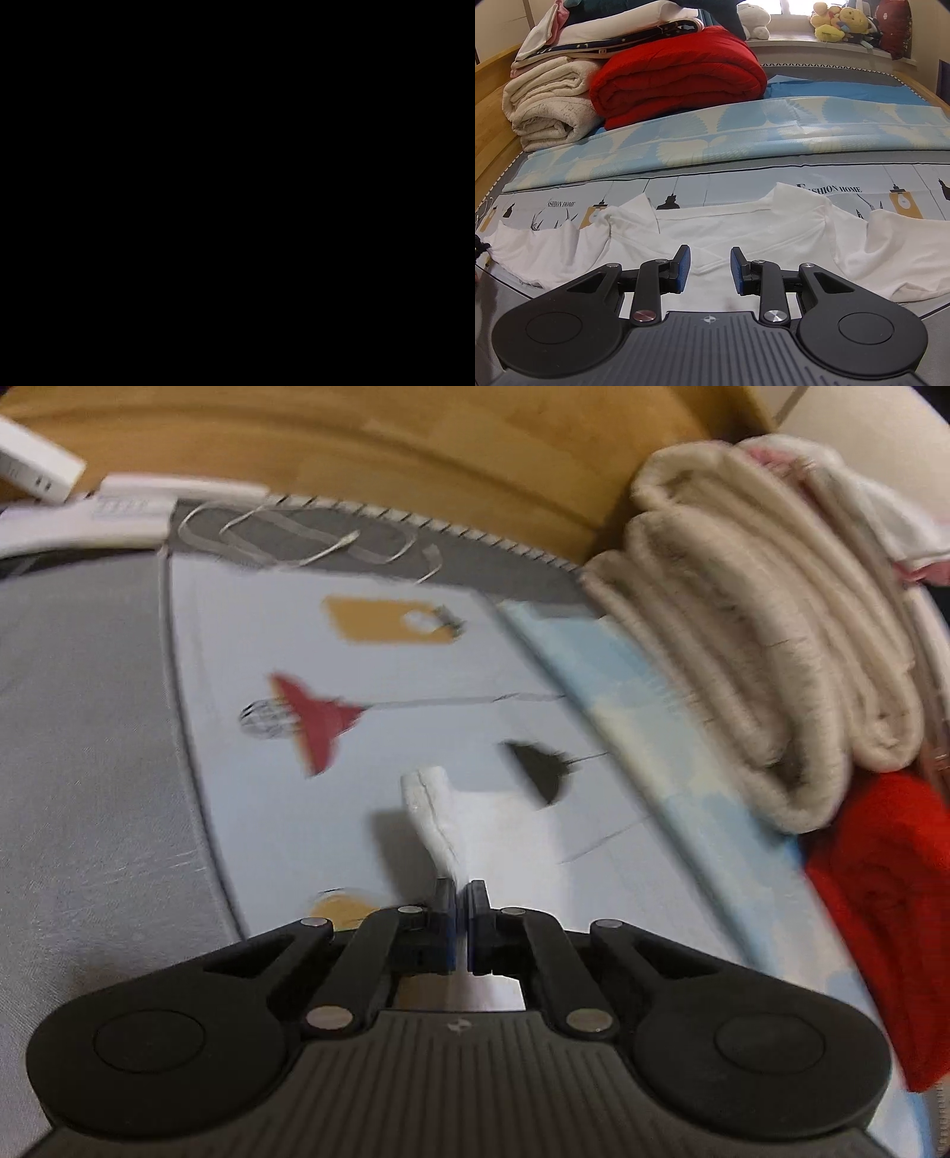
The white shirt near 450,826 and the sheet near 267,801: which one is nearer to the camera? -> white shirt
Determine the distance from the sheet near 267,801 to the white shirt near 450,826. Give it in millimetres. Leave out the unit. -> 94
Q: distance between the surface at 151,753 and the surface at 615,969, in millimetres? Leave out the unit. -> 218
How far back from the lens is the surface at 280,775, in millimetres? Leave out the unit. -> 212
How far off is the surface at 615,969 from whoever took this picture, in millimetres? Leave out the unit. -> 77
Check if the surface at 486,636 is closer to camera than the surface at 305,953. True or false? -> False.
depth from camera for the surface at 643,1085
Give it in millimetres. Leave out the unit. -> 45
